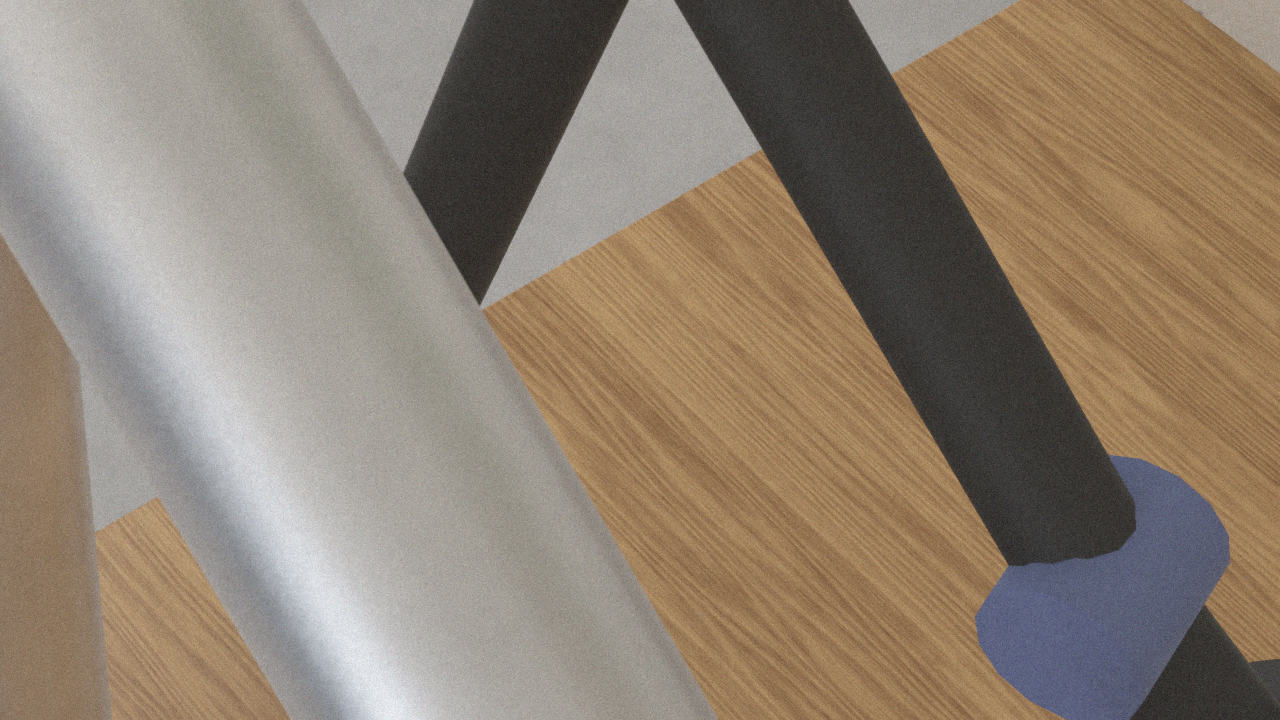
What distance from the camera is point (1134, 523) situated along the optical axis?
0.80m

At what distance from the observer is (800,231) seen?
1.34 metres

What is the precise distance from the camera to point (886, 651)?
118.4cm

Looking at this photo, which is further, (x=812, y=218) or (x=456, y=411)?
(x=812, y=218)

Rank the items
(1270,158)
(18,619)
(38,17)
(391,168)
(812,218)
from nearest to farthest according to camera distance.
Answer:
(38,17), (391,168), (18,619), (812,218), (1270,158)

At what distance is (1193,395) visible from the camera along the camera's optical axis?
4.193 feet

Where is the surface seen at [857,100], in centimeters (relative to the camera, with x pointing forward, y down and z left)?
(74.6, -6.9, -5.7)

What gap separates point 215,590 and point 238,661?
2.366 ft

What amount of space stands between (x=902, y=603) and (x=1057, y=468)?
427 millimetres

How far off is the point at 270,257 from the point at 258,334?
1.2 cm

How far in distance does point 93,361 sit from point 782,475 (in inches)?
31.88

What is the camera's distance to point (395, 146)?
2.26 meters

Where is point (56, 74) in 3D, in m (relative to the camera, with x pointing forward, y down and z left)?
(0.432, -0.044, 0.089)

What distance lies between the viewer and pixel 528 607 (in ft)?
1.46

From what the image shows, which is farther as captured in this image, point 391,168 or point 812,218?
point 812,218

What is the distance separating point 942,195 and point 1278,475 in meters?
0.54

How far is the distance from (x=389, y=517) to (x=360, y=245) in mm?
43

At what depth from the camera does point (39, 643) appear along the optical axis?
2.360 ft

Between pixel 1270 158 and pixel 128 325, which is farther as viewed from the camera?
pixel 1270 158

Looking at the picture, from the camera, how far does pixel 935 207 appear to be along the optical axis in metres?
0.76

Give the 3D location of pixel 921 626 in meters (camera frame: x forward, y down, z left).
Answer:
(1.193, 0.113, -0.119)

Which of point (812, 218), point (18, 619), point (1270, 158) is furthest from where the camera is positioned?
point (1270, 158)

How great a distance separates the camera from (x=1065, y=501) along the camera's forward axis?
2.566 ft
